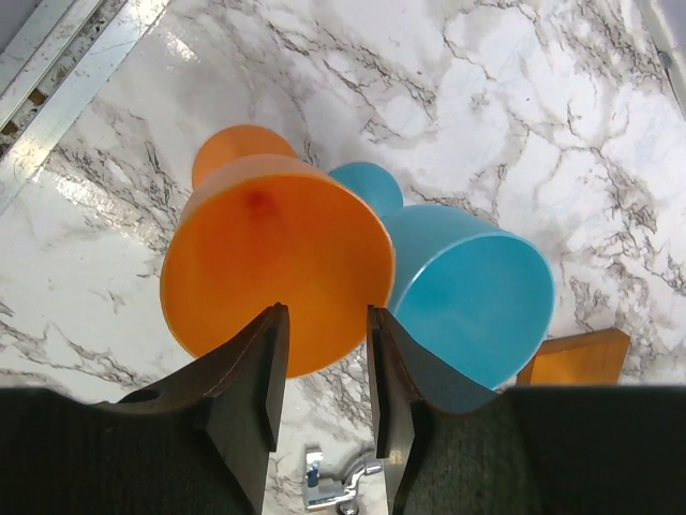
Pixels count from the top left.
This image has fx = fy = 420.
Given 20 inches, is the spot at pixel (487, 347) nearer the camera than that? yes
How far away from the viewer does the spot at pixel (91, 145) sit in inches? ~10.3 inches
the depth at the spot at pixel (26, 38) in inches? ~9.5 inches
How far is the spot at pixel (259, 488) from me, looking through this camera in inches? ~4.2 inches
What depth does the camera see the spot at pixel (217, 472) at in inches? ~2.8 inches
Checking: how far is the spot at pixel (667, 187) from my camera right now in inches? ~15.8 inches
Determine the distance from the spot at pixel (667, 187) to the spot at pixel (259, 488). Measure in inches. ~18.2 inches
Estimate depth: the spot at pixel (643, 227). Measure in inches. ~16.3 inches
